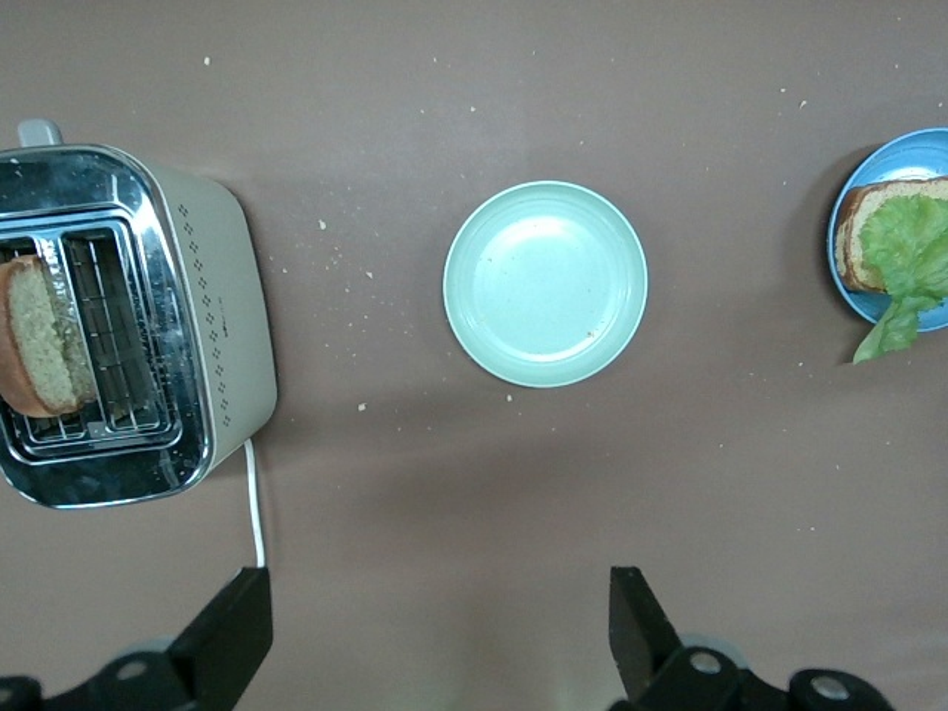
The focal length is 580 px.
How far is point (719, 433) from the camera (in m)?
0.61
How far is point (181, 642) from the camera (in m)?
0.12
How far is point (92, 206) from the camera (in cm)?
36.9
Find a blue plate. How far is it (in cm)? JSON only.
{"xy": [913, 147], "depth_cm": 56.3}
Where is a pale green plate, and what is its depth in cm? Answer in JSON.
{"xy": [545, 283], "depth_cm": 57.0}
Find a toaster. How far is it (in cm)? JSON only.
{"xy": [208, 325], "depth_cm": 41.9}
